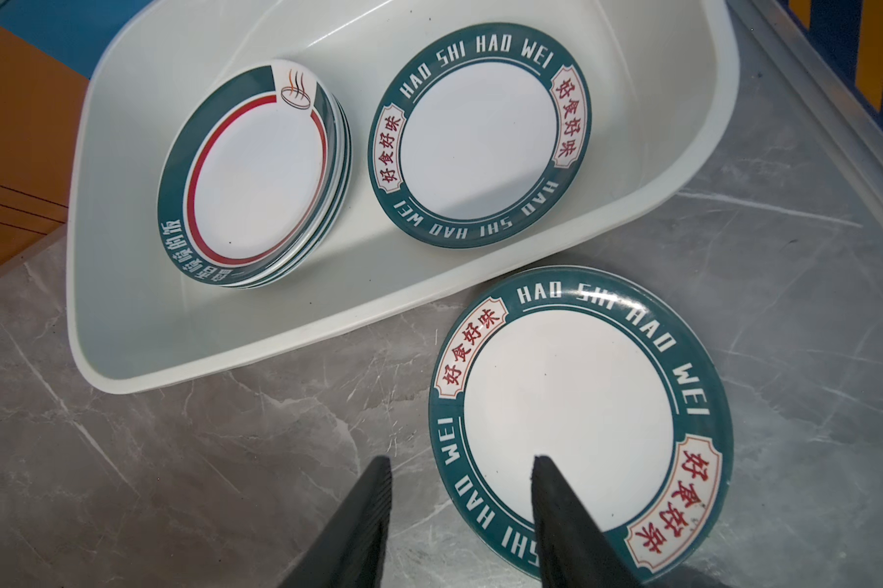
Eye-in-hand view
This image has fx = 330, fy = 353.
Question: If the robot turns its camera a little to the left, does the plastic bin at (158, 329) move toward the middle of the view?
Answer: yes

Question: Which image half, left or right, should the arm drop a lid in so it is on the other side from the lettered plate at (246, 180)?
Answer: right

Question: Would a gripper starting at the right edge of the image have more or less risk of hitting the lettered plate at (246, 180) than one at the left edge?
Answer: less

